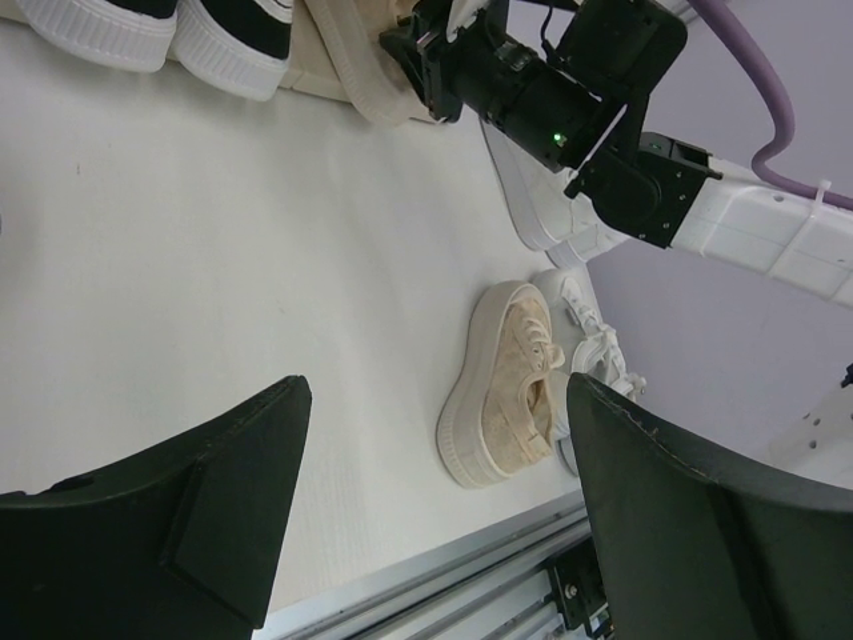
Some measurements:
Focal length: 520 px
Centring the shoe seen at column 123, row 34 horizontally in the photo means moving it to the right.
the beige sneaker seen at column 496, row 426 is the destination; in depth from the camera, the shoe goes farther
In this photo, the way the beige sneaker must go, left or right, to reach the shoe is left.
